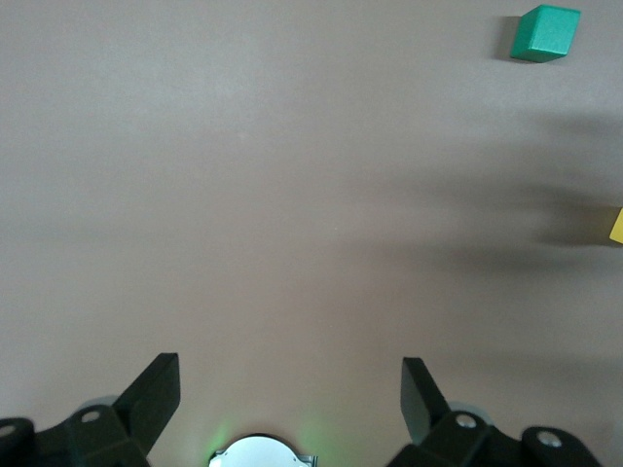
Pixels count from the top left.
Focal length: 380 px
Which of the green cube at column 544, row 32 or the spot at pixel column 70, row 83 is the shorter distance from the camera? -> the green cube at column 544, row 32
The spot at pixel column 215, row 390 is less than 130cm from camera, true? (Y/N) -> Y
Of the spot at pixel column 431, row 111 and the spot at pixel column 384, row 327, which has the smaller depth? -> the spot at pixel column 431, row 111
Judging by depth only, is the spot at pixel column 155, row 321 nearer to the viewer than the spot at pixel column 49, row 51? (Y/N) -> N
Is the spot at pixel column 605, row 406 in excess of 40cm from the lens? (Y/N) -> Y
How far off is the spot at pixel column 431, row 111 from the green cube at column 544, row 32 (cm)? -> about 15.2cm
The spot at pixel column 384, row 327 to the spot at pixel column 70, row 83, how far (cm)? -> about 59.3cm
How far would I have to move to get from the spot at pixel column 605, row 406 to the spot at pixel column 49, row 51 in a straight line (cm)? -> about 102.9cm
